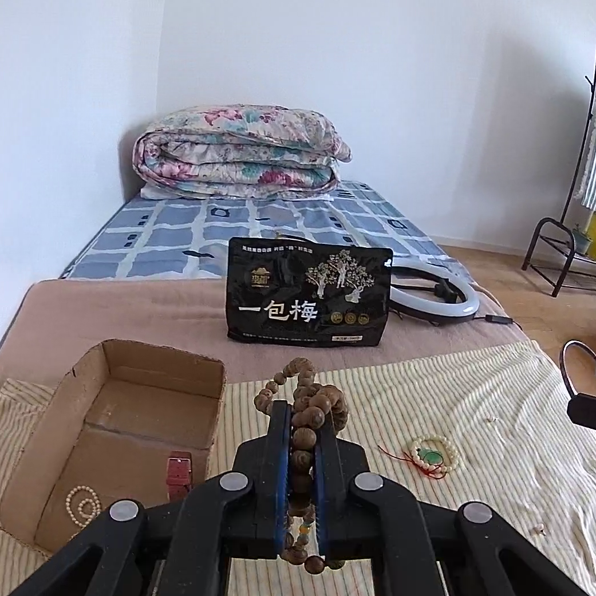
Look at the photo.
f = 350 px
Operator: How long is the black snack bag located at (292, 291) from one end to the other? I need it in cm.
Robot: Looks like 23.4 centimetres.
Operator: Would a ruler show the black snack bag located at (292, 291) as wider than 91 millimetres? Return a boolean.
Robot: true
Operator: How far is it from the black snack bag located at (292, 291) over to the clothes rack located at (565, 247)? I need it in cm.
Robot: About 198.4 centimetres apart.
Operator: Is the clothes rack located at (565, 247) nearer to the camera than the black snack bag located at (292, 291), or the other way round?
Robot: The black snack bag, it seems.
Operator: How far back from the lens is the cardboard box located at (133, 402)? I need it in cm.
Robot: 38.1 centimetres from the camera.
